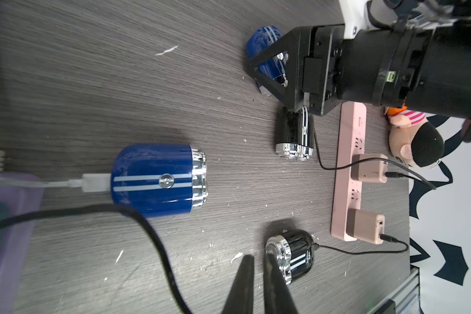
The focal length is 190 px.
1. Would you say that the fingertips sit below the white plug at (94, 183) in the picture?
Yes
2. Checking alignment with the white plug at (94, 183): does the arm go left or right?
left
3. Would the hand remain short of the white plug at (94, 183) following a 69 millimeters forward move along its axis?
No
